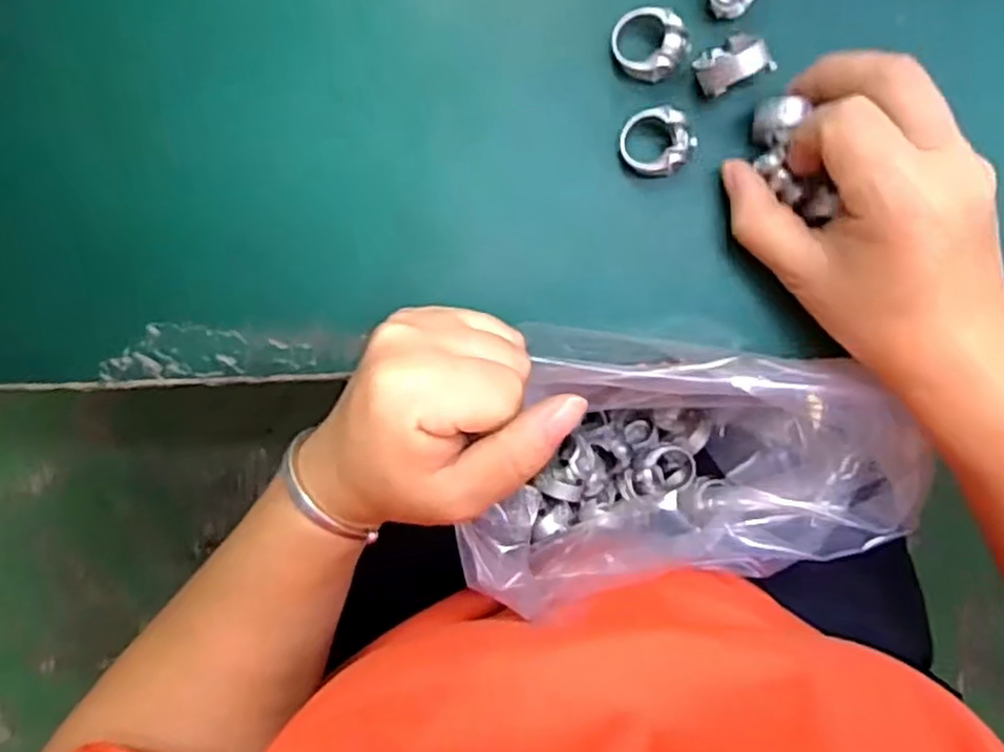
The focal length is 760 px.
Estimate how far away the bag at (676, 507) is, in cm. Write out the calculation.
Edge pixels: (456, 537), (931, 454)
Real span ≈ 22.7 cm
Span in pixels = √((931 − 456)² + (537 − 454)²) = 482 px
Depth = focal length × real span / span in pixels = 760 × 22.7 / 482 = 35.8 cm
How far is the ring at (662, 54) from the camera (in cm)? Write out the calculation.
Edge pixels: (609, 44), (690, 44)
Real span ≈ 3.2 cm
Span in pixels = 690 − 609 = 81 px
Depth = focal length × real span / span in pixels = 760 × 3.2 / 81 = 30.0 cm
